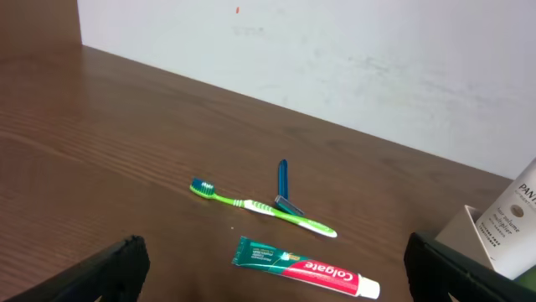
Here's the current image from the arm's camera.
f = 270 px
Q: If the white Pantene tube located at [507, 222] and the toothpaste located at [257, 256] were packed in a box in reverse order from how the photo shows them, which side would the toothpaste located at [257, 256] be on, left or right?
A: right
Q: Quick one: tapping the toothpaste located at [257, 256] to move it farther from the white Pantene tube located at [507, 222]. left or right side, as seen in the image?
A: right
